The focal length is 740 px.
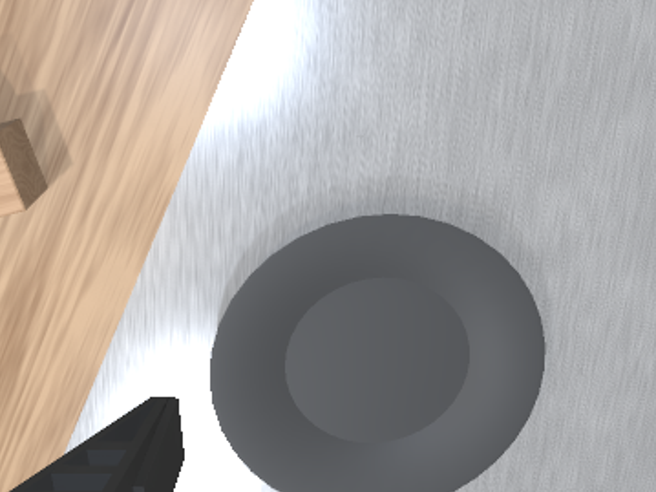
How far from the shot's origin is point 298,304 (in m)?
0.37

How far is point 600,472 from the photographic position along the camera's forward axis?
0.44m

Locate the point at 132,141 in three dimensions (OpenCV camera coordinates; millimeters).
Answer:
(-91, -49, 345)

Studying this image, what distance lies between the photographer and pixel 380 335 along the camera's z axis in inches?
15.26

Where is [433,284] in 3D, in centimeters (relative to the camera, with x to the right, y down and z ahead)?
(5.5, 2.0, 37.7)

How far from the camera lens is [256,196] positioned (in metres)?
0.36

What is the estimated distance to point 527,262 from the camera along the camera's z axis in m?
0.38

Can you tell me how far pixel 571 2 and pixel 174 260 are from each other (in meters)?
0.23

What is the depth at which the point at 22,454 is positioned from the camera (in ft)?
1.32

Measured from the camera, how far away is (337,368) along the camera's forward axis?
393 mm

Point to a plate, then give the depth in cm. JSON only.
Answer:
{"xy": [377, 364], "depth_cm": 39.4}

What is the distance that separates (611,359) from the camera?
40.9 centimetres
